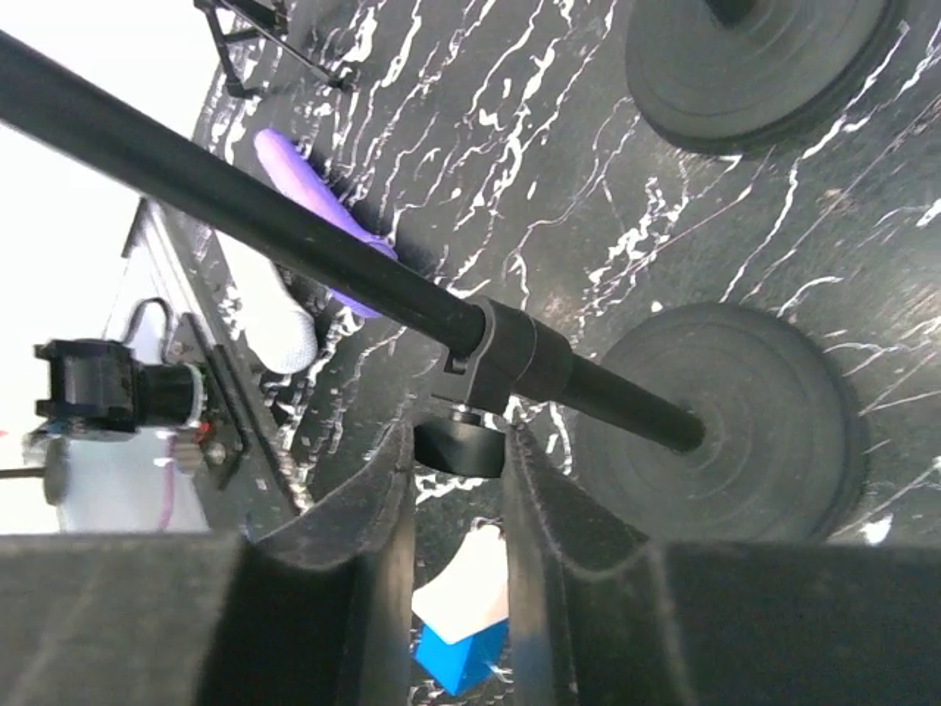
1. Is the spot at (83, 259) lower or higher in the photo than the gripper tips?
Higher
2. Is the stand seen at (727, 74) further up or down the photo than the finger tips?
Up
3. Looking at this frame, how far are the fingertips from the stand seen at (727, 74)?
Approx. 198 millimetres
